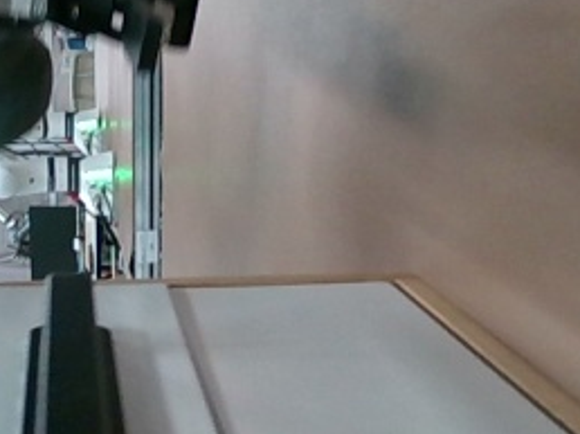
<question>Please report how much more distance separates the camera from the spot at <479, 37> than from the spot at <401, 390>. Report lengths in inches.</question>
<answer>From the viewpoint, the spot at <479, 37> is farther than the spot at <401, 390> by approximately 2.9 inches.</answer>
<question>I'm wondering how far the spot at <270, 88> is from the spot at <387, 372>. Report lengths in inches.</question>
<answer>The vector from the spot at <387, 372> to the spot at <270, 88> has a length of 16.4 inches.</answer>
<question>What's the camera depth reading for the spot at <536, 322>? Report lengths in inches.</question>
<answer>By my estimate, the spot at <536, 322> is 11.7 inches from the camera.</answer>
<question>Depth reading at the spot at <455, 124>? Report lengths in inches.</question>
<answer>The spot at <455, 124> has a depth from the camera of 14.1 inches.</answer>
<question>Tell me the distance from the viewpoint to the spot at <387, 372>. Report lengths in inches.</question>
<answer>In camera coordinates, the spot at <387, 372> has a depth of 10.9 inches.</answer>
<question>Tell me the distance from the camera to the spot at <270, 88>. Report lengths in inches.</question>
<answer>By my estimate, the spot at <270, 88> is 26.2 inches from the camera.</answer>
